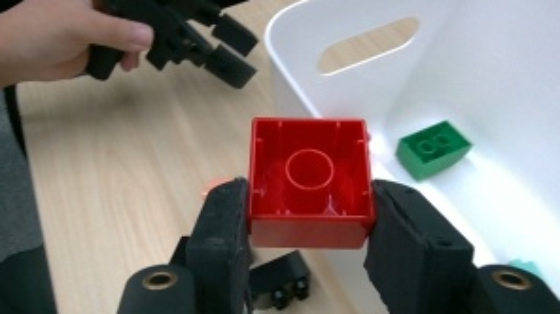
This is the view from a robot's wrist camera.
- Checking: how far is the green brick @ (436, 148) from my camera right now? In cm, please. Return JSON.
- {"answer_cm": 32.2}
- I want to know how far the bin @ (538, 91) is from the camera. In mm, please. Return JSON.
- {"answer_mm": 277}
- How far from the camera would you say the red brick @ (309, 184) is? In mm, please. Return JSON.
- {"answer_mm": 123}
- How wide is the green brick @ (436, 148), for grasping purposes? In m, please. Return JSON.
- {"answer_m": 0.036}
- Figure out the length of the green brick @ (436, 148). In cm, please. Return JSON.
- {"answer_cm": 5.1}
